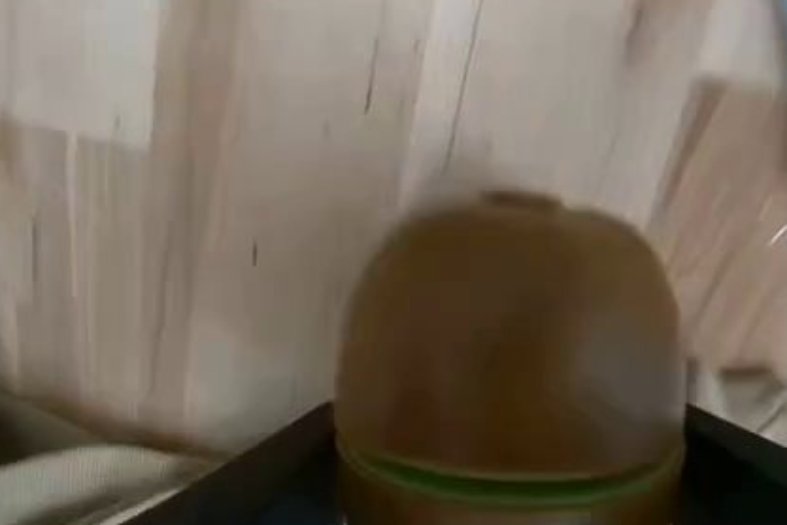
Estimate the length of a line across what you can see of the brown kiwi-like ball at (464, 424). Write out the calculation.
Real size ~ 4.8 cm
Opposite edges: (334, 424), (682, 424)
Size in the image = 682 - 334 = 348 px
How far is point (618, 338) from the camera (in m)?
0.076
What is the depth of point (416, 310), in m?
0.077
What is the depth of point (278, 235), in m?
0.110
